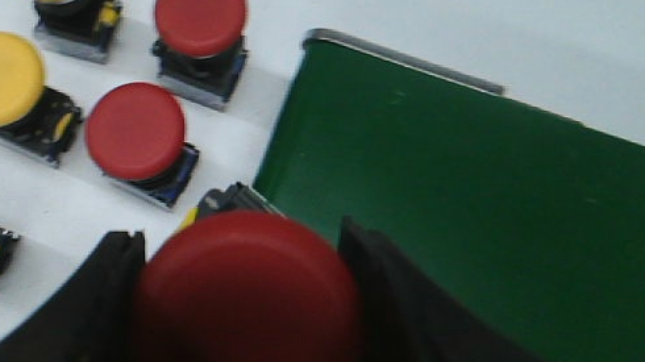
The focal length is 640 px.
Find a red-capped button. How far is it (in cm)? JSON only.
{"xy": [248, 340], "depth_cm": 10.0}
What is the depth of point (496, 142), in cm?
24.8
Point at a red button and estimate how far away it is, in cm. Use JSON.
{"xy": [202, 4], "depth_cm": 25.5}
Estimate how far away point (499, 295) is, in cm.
23.2
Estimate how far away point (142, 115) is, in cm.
24.1
